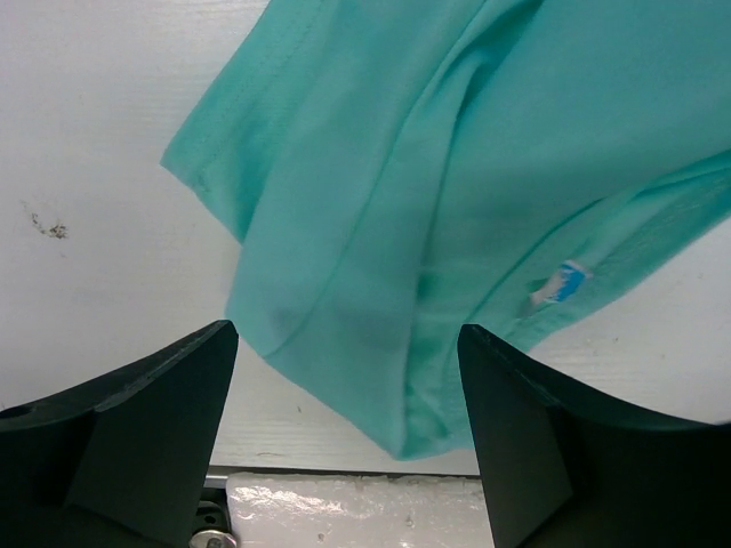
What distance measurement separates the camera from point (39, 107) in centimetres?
18.3

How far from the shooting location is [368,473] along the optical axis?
0.837 ft

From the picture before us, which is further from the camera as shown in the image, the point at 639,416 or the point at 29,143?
the point at 29,143

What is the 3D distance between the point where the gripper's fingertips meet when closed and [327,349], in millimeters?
62

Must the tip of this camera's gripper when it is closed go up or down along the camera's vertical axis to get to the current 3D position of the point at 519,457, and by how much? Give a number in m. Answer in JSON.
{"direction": "down", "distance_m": 0.020}

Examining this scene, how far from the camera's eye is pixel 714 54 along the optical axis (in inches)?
5.98

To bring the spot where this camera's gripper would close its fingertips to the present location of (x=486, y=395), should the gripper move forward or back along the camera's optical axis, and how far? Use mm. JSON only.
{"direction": "back", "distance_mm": 34}

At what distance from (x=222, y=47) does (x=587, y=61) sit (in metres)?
0.14

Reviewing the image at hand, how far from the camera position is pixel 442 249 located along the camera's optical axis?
0.19m

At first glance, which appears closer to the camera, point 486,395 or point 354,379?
point 486,395

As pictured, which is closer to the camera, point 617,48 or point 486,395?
point 486,395

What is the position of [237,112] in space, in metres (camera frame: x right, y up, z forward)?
(-0.050, 0.067, 0.178)

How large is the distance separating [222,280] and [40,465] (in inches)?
5.98

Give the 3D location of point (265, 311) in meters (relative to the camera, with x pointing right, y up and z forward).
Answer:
(-0.043, -0.014, 0.203)

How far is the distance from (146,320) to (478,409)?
169 millimetres

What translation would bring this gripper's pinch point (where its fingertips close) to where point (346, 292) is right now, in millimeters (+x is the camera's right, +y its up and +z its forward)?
(-1, 12, 43)

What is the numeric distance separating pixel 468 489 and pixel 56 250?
0.813 ft

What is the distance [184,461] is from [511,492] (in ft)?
0.25

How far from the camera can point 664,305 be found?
0.679 feet

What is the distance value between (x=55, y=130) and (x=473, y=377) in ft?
0.64

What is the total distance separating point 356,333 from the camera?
0.20m

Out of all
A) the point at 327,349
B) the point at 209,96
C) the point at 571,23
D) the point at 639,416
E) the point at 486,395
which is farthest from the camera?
the point at 327,349

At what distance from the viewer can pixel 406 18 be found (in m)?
0.15

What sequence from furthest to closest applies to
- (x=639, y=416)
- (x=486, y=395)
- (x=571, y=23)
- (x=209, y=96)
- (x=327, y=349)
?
(x=327, y=349) → (x=209, y=96) → (x=571, y=23) → (x=486, y=395) → (x=639, y=416)

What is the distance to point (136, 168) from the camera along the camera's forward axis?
0.19m

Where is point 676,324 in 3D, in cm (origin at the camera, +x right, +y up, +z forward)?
(15.1, -2.1, 21.1)

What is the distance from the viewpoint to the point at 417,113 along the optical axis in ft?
0.53
